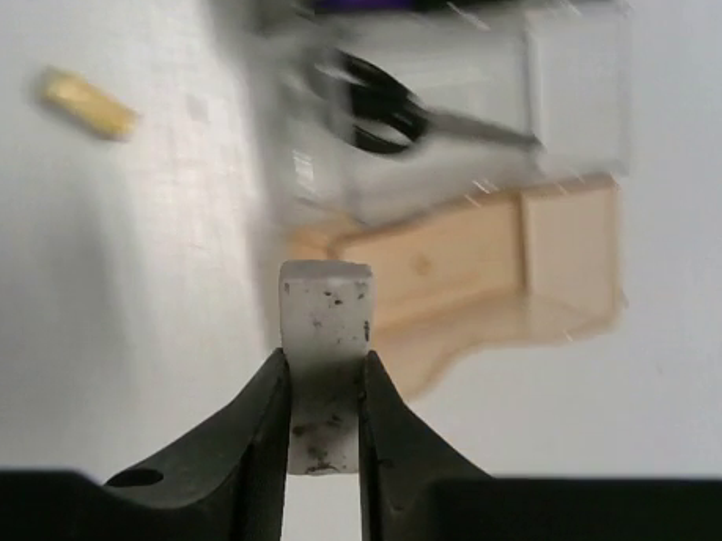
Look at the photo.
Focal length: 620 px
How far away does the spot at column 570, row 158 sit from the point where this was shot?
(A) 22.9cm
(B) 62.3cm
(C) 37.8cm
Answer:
C
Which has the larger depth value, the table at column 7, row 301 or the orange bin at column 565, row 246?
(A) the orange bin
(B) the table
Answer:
A
